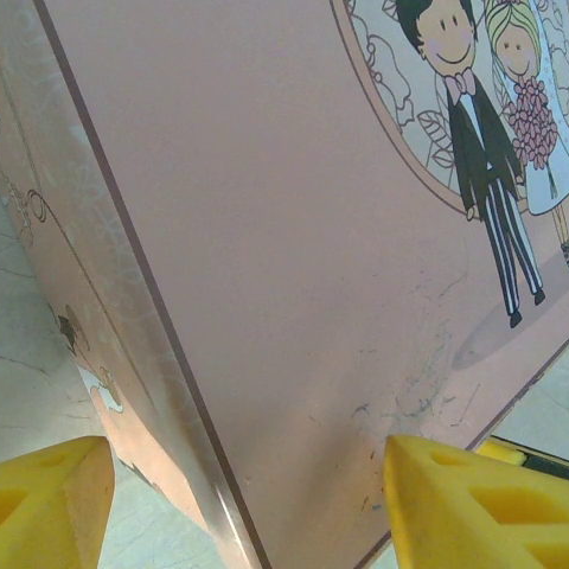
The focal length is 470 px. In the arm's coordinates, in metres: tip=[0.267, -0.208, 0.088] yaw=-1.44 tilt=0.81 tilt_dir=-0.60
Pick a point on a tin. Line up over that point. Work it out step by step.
Tin: pixel (285, 237)
Going straight down, the gripper lands at: (246, 462)
Gap right in the image ≈ -0.001 m
Gap up in the image ≈ 0.043 m
Image right, in the arm's axes = (cos(yaw), sin(yaw)) = (cos(-1.44), sin(-1.44)) = (0.130, -0.991)
Image up, in the arm's axes = (-sin(yaw), cos(yaw)) = (0.991, 0.130)
Move = gap right * image right + gap up * image up = -0.001 * (0.130, -0.991) + 0.043 * (0.991, 0.130) = (0.042, 0.007) m
Target = tip + move = (0.267, -0.208) + (0.042, 0.007) = (0.309, -0.201) m
Length of the move = sqrt(0.042^2 + 0.007^2) = 0.043 m
Lined up already (within 0.02 m)? 0.043 >= 0.02, so no
